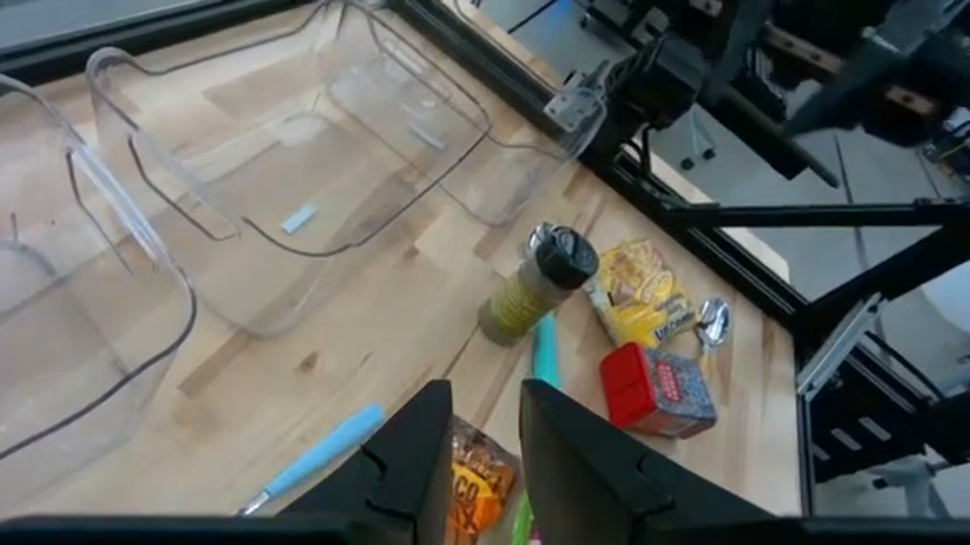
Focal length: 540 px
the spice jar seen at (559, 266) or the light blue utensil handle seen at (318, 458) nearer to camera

It's the light blue utensil handle.

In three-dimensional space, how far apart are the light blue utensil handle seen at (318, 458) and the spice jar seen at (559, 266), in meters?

I'd say 0.206 m.

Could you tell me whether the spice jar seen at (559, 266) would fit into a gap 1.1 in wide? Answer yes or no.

no

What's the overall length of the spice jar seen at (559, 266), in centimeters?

That's around 11.3 cm.

